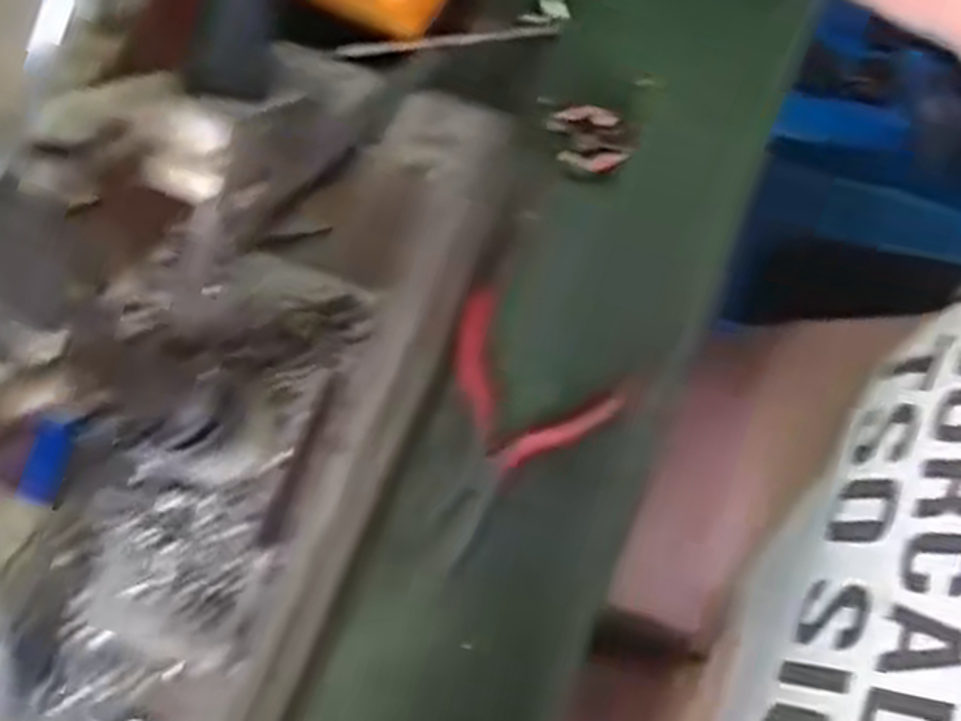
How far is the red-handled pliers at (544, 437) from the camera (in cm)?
43.5
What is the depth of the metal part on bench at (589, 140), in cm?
46.2
